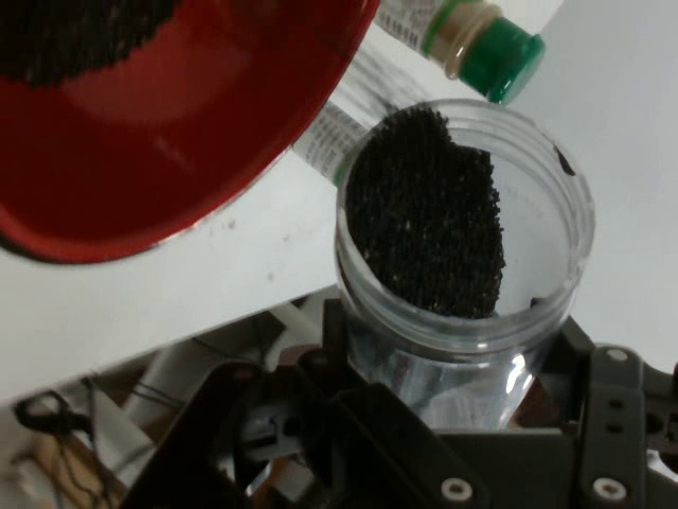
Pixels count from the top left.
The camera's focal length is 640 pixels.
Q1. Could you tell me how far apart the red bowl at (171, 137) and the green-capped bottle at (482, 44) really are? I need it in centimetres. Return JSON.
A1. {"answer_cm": 14.2}

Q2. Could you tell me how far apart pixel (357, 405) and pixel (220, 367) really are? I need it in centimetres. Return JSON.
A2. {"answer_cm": 3.9}

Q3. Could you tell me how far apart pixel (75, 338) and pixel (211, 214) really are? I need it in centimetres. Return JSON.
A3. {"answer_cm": 15.1}

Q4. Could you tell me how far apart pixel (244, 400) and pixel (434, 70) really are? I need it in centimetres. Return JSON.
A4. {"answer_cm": 42.2}

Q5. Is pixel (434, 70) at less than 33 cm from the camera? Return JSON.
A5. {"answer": false}

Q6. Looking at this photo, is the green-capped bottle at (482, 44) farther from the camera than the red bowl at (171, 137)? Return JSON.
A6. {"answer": true}

